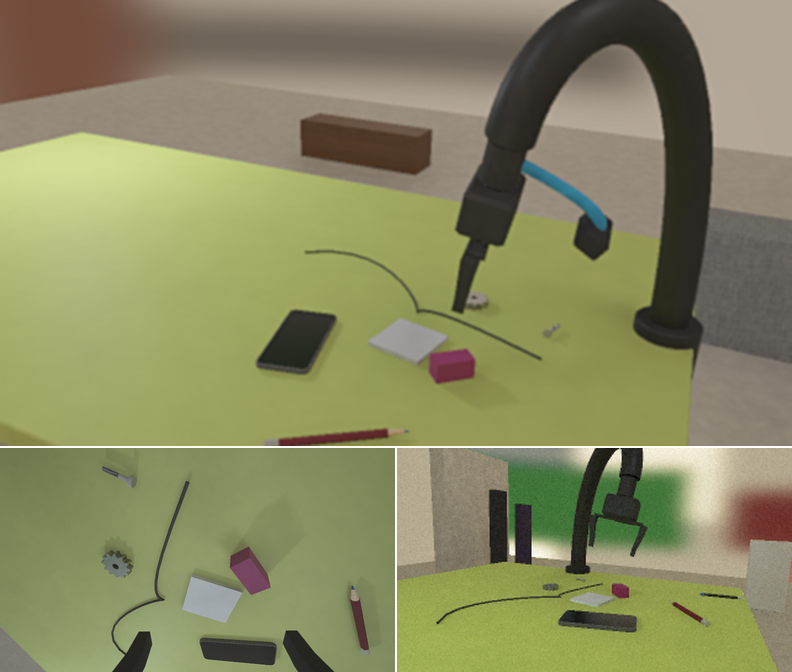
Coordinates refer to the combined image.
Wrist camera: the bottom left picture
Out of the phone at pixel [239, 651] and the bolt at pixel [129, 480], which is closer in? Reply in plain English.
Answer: Comparing how far the phone at pixel [239, 651] and the bolt at pixel [129, 480] are from the camera, the nearer is the bolt.
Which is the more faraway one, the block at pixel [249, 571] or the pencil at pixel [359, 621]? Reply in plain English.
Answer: Of the two, the block at pixel [249, 571] and the pencil at pixel [359, 621], the farther is the pencil.
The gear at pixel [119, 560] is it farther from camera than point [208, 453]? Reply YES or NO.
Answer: YES
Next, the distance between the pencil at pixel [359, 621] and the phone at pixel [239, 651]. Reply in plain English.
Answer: The estimated distance from the phone at pixel [239, 651] to the pencil at pixel [359, 621] is 19.0 cm.
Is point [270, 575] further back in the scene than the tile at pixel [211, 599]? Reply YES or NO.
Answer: NO
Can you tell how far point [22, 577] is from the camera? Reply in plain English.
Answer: The distance between the lens and point [22, 577] is 33.0 cm.
